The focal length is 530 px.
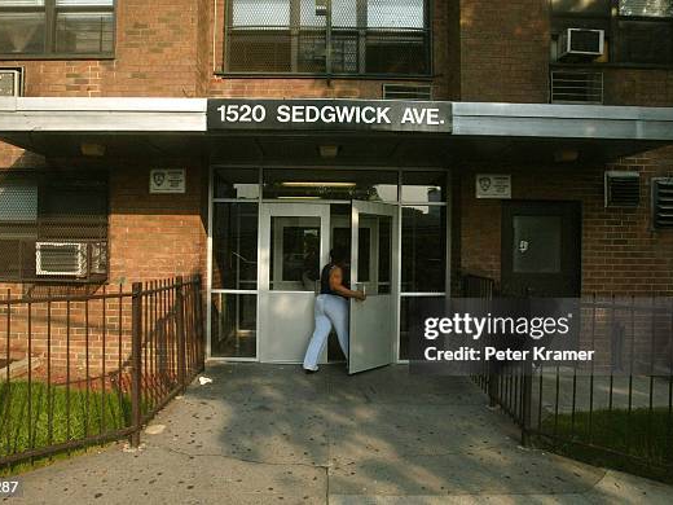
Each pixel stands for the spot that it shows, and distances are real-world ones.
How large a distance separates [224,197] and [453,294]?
351 cm

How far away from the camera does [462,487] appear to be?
3851 mm

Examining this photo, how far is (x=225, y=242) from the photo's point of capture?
7465 millimetres

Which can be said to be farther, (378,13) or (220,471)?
(378,13)

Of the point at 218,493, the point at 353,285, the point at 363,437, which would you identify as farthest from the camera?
the point at 353,285

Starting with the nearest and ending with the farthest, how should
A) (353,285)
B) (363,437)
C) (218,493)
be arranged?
(218,493)
(363,437)
(353,285)

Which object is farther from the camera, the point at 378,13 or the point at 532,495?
the point at 378,13

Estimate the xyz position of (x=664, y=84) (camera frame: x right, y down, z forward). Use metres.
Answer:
(4.51, -2.31, 7.22)

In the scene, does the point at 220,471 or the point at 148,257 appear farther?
the point at 148,257

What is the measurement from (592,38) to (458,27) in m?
1.75

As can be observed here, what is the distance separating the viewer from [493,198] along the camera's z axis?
7.10m

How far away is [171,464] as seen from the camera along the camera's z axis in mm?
4167

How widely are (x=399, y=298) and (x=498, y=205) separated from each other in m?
1.87

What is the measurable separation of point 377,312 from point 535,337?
7.31ft

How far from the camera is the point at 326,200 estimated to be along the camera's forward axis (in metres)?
7.36

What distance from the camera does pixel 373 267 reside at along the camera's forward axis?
721 centimetres

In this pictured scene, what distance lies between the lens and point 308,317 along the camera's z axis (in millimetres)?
7267

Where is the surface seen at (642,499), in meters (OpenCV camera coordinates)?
(2.17, 1.75, 3.72)

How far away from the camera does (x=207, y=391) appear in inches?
236

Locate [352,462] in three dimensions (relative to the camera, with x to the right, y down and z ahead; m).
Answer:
(0.13, 1.69, 4.23)

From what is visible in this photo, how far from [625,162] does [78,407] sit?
7.32 metres

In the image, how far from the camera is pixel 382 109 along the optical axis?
5.60 metres

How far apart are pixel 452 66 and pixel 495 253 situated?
2.64 metres
